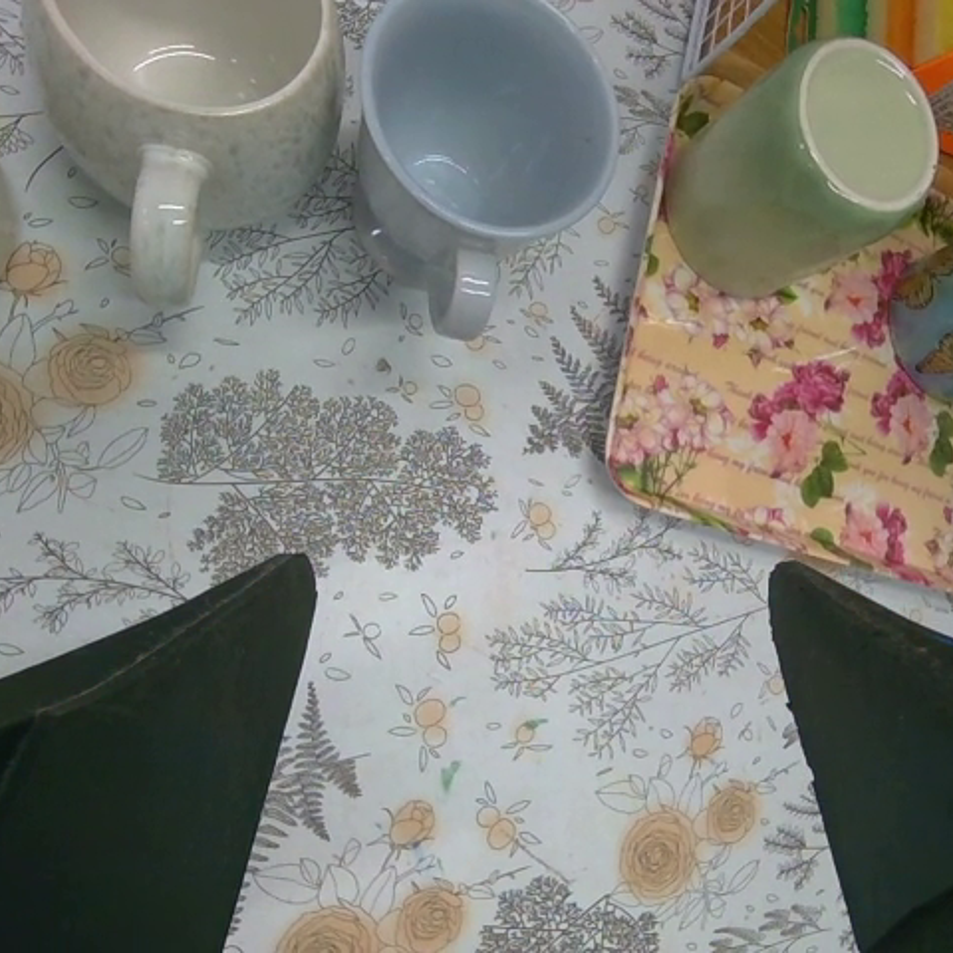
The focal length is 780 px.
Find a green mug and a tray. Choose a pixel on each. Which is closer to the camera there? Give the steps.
Green mug: at (801, 139), depth ≈ 29.3 cm
Tray: at (820, 477), depth ≈ 39.4 cm
Compare the depths: 29.3 < 39.4
Answer: green mug
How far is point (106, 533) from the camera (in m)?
0.277
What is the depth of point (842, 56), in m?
0.303
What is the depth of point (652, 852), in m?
0.350
